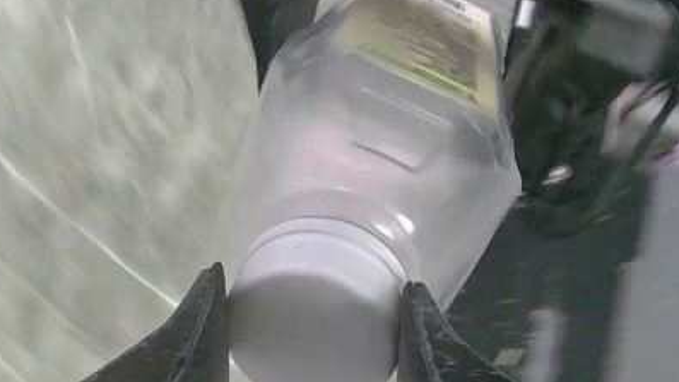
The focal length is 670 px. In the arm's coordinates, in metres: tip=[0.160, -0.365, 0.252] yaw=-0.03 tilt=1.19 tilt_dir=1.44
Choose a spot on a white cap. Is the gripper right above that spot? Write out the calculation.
White cap: pixel (313, 300)
Spot straight below the gripper: (235, 363)
Offset right in the image ≈ -0.007 m, ignoring height (the point only appears right of the landing spot because of the viewpoint)
Offset up in the image ≈ -0.006 m, ignoring height (the point only appears above the landing spot because of the viewpoint)
Image right, in the arm's axes = (cos(yaw), sin(yaw)) = (cos(-0.03), sin(-0.03)) = (1.000, -0.030)
Image up, in the arm's axes = (-sin(yaw), cos(yaw)) = (0.030, 1.000)
Move = offset right · image right + offset up · image up = -0.007 · (1.000, -0.030) + (-0.006) · (0.030, 1.000) = (-0.007, -0.006) m
Goal = tip + move = (0.160, -0.365) + (-0.007, -0.006) = (0.153, -0.371) m
Length of the move = √((-0.007)² + (-0.006)²) = 0.009 m
Lined up (within 0.02 m)? 0.009 < 0.02, so yes
